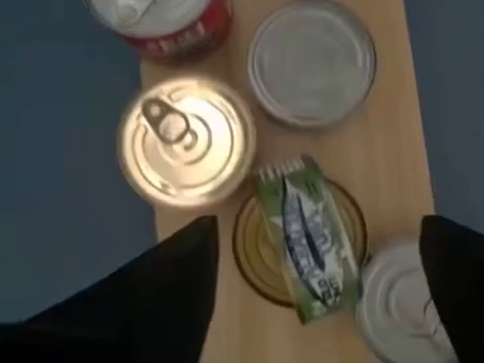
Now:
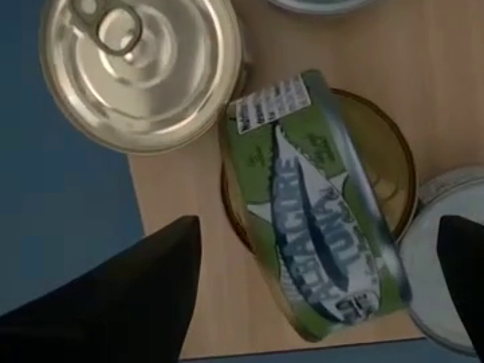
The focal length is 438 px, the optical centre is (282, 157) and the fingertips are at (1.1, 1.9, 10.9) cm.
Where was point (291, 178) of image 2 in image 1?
[294, 204]
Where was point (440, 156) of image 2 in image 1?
[383, 222]
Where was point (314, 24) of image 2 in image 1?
[301, 134]
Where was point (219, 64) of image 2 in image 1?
[241, 150]
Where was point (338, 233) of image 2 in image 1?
[320, 234]
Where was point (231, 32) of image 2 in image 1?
[251, 131]
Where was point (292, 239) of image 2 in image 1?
[294, 236]
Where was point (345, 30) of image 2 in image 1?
[321, 139]
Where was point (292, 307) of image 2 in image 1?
[293, 284]
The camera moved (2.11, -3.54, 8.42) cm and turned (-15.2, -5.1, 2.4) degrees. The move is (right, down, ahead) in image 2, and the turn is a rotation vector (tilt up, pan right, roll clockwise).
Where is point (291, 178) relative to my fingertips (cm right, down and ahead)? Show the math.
Same point in image 1: (294, 204)
Lens distortion: small
Corrected for the turn = (294, 204) rotated by (15.2, 5.1, -2.4) degrees = (333, 86)
Disparity in y = 86 - 178 = -92 px
Pixels from centre = 86 - 157 = -71 px
Depth = (focal length × move down - pixels from centre × move ahead) / disparity = (438 × (-3.54) - (-71) × 8.42) / (-92) = (-1550.52 - (-597.82)) / (-92) = -952.7 / (-92) = 10.4 cm
Right of the camera = (x - centre x) × depth / focal length = (291 - 282) × 10.4 / 438 = 0.2 cm
Down from the camera = (y - centre y) × depth / focal length = (178 - 157) × 10.4 / 438 = 0.5 cm
Offset = (right, down, depth) - fingertips = (0.2, 0.5, 10.4) - (1.1, 1.9, 10.9) = (-0.9, -1.4, -0.5) cm
If I closed now, would that point be between the fingertips? maybe
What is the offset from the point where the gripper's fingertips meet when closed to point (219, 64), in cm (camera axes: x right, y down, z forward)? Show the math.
Same point in image 1: (241, 150)
Lens distortion: small
Corrected for the turn = (241, 150) rotated by (15.2, 5.1, -2.4) degrees = (277, 32)
Disparity in x = 277 - 219 = 58 px
Pixels from centre = 277 - 282 = -5 px
Depth = (focal length × move right - pixels from centre × move ahead) / disparity = (438 × 2.11 - (-5) × 8.42) / 58 = (924.18 - (-42.1)) / 58 = 966.28 / 58 = 16.7 cm
Right of the camera = (x - centre x) × depth / focal length = (219 - 282) × 16.7 / 438 = -2.4 cm
Down from the camera = (y - centre y) × depth / focal length = (64 - 157) × 16.7 / 438 = -3.5 cm
Offset = (right, down, depth) - fingertips = (-2.4, -3.5, 16.7) - (1.1, 1.9, 10.9) = (-3.5, -5.4, 5.8) cm
If I closed now, would that point be between the fingertips? no
